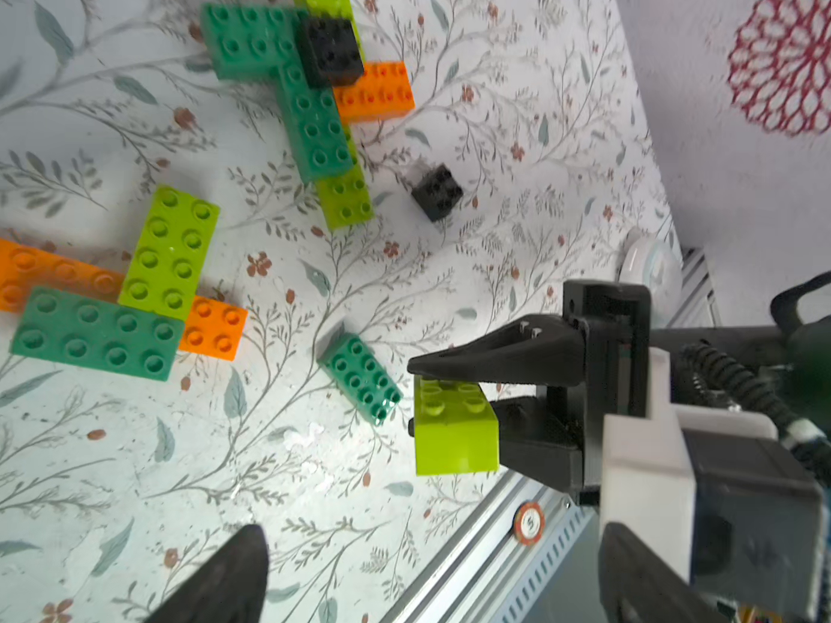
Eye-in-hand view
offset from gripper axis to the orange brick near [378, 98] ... 1.8 inches to the left and 3.5 inches up
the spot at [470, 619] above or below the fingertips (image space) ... below
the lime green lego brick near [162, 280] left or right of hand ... left
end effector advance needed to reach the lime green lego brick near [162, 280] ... 5.7 inches
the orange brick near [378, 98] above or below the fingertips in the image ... above
